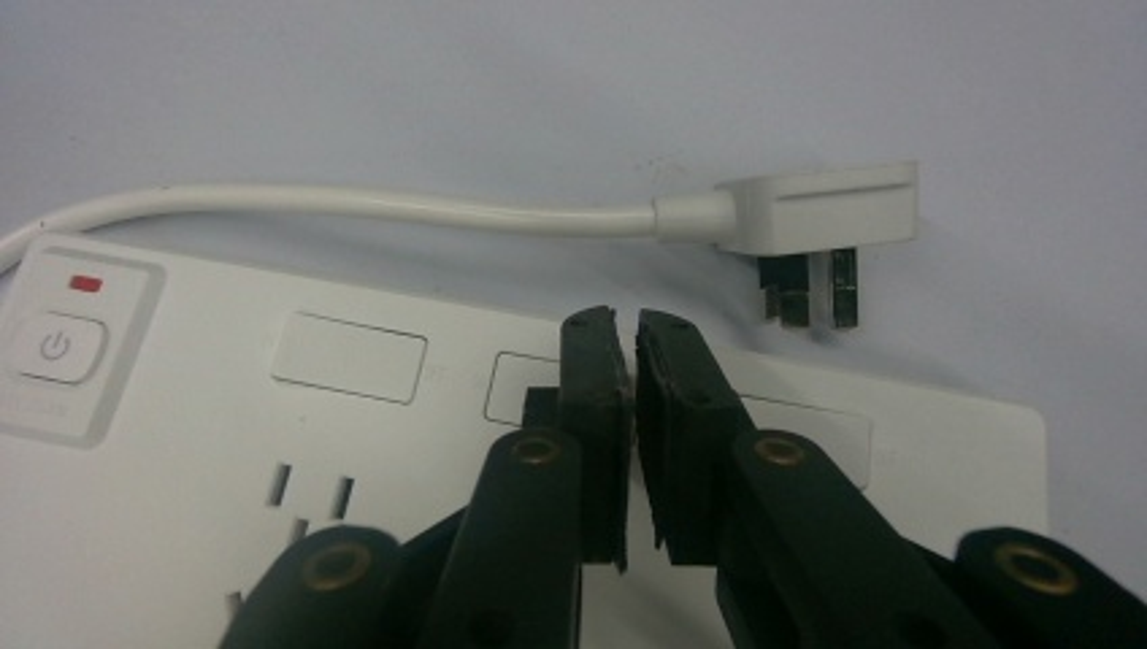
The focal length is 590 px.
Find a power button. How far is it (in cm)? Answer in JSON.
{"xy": [58, 344], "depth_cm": 11.7}
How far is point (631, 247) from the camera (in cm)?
14.9
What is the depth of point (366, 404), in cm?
11.5
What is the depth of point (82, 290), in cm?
12.1
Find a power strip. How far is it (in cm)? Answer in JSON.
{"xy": [244, 406], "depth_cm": 11.5}
